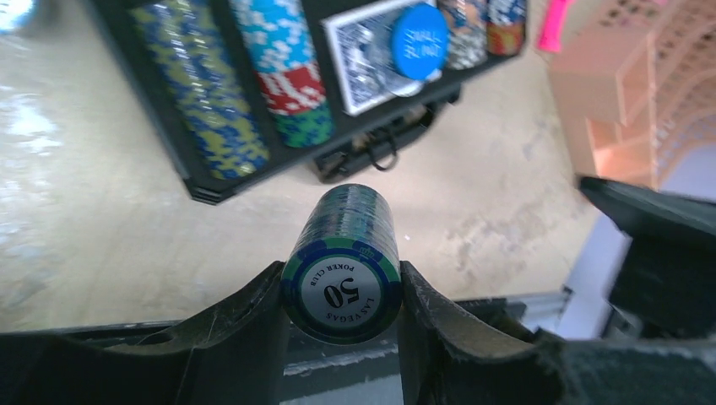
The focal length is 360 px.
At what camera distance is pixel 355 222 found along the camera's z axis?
12.8cm

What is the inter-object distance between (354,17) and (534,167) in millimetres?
410

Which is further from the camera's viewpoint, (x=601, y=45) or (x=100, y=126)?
(x=601, y=45)

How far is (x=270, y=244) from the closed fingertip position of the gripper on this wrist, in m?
0.207

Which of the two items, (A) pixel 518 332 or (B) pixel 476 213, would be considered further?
(A) pixel 518 332

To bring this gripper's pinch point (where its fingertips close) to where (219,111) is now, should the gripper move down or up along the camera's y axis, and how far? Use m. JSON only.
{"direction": "up", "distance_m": 0.079}

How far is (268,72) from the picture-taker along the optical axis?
0.218m

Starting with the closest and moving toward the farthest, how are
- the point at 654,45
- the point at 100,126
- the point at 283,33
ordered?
the point at 283,33
the point at 100,126
the point at 654,45

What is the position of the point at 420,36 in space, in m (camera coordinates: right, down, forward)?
(0.040, -0.119, 0.253)

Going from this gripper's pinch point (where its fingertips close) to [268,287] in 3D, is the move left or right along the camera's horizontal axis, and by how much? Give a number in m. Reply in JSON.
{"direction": "left", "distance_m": 0.021}

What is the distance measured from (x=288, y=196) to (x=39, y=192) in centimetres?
17.1

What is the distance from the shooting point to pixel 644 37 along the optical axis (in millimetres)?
409

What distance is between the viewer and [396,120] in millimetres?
307

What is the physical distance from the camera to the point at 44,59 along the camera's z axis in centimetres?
20.6

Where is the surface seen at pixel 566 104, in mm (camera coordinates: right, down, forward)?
(278, -139, 492)

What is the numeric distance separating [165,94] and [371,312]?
0.179 meters

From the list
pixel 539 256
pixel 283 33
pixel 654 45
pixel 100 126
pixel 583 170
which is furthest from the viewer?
pixel 539 256

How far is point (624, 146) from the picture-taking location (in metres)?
0.546

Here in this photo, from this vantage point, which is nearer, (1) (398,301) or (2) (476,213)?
(1) (398,301)

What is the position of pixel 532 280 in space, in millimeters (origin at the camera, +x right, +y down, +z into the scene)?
(325, 144, 696)

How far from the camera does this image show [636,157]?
554mm

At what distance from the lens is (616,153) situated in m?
0.570

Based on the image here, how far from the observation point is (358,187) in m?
0.173

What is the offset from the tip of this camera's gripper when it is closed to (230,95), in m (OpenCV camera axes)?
(-0.069, -0.088, 0.060)

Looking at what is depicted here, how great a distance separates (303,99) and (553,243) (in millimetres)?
616

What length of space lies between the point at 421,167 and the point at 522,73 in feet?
0.592

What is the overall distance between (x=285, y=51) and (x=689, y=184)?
0.785 m
